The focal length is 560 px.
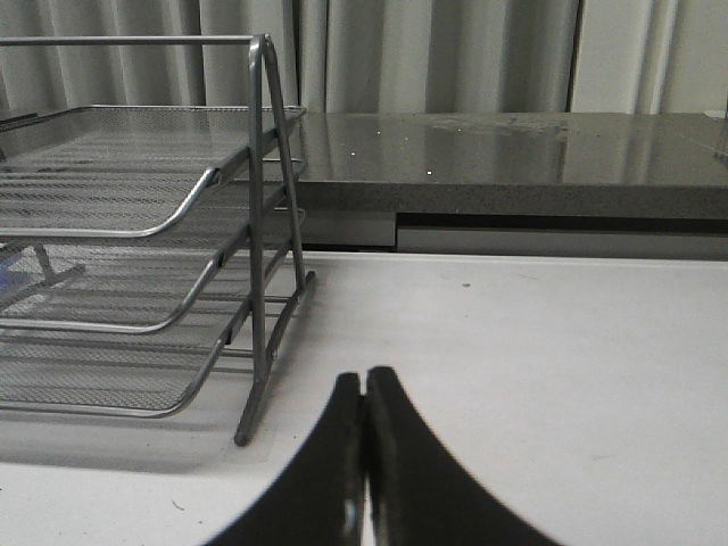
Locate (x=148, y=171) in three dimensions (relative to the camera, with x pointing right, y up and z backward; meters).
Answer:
(-0.177, 0.074, -0.471)

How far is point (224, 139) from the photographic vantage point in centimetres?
61.6

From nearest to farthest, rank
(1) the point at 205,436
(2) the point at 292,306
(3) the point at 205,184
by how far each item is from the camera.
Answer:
(3) the point at 205,184 < (1) the point at 205,436 < (2) the point at 292,306

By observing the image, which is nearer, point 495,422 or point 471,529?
point 471,529

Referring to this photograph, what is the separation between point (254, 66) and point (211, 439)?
0.866 ft

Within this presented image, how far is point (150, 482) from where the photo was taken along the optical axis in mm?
358

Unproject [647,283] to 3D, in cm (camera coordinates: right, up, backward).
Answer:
(31.3, -2.6, -61.5)

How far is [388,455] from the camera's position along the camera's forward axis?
81 mm

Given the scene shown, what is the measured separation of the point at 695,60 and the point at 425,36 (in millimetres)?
524

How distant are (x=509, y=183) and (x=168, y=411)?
0.459 m

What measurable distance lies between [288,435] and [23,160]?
1.185 ft

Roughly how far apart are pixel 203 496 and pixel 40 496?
0.101 m

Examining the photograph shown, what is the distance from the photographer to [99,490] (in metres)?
0.353

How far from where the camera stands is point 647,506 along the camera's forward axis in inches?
13.29

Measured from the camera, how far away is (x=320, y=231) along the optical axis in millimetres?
704

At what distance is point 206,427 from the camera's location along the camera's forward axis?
40.6 centimetres

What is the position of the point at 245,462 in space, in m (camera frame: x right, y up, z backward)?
(-0.076, -0.134, -0.374)

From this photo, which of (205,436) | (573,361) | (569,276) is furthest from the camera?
(569,276)

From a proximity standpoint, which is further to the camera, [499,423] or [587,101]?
[587,101]

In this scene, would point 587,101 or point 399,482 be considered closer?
point 399,482

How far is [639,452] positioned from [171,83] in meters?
1.200

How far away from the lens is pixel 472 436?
1.298 feet

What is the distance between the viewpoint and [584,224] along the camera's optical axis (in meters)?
0.678
